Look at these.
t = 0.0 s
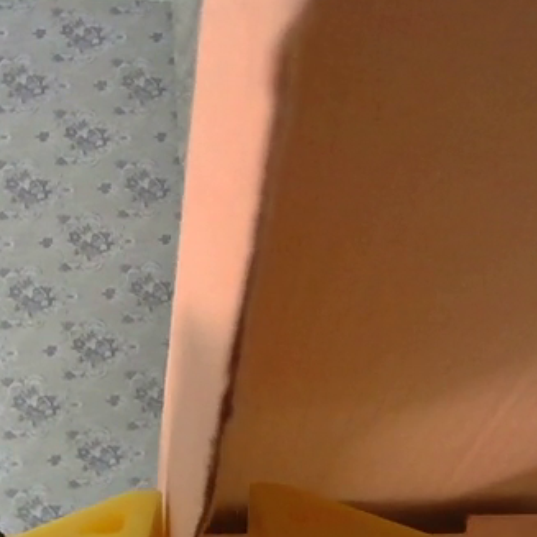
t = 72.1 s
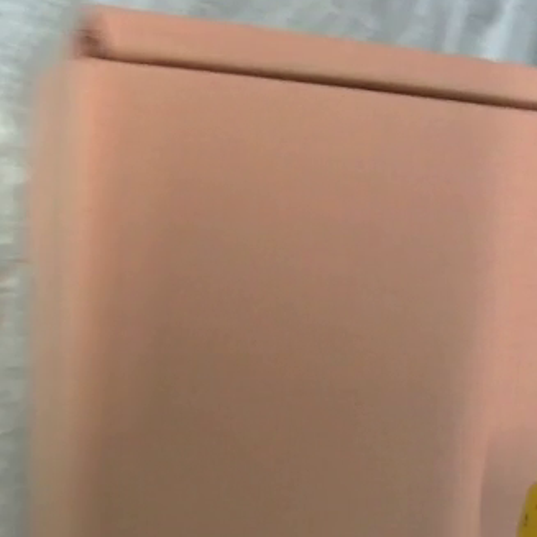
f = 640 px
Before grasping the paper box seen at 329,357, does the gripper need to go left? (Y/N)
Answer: N
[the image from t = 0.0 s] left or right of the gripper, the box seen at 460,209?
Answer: right
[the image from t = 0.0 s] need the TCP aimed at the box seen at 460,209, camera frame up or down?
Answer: up
